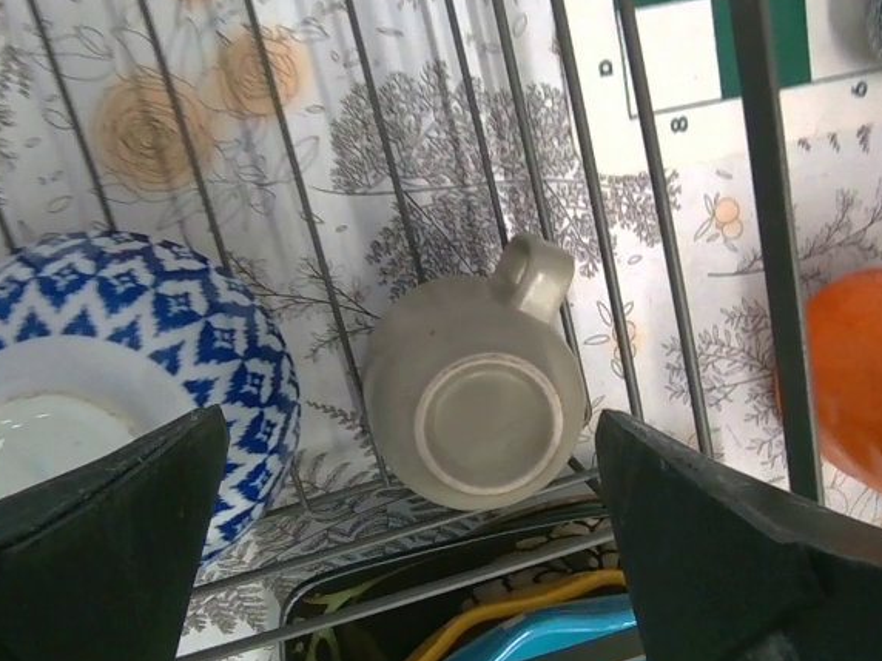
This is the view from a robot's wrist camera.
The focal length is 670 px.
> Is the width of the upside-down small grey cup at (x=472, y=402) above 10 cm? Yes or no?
No
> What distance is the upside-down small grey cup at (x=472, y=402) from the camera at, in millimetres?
174 mm
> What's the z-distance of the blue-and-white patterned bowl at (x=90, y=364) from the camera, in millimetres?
165 mm
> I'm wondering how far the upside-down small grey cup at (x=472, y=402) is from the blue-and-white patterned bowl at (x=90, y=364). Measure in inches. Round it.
4 in
